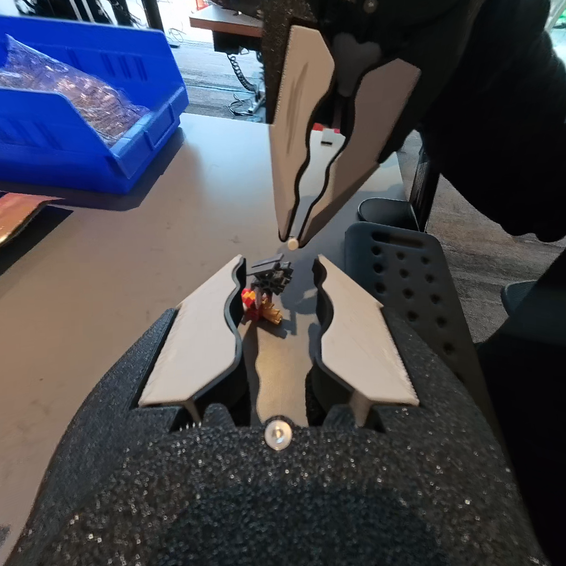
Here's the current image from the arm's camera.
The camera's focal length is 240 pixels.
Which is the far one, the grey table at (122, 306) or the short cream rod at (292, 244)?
The grey table

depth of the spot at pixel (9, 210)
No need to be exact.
22cm

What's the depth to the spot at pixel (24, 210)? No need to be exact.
22cm

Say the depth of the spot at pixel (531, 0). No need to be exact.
15cm

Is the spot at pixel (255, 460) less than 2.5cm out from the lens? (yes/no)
No

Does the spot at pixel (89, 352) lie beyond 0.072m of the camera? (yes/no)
Yes

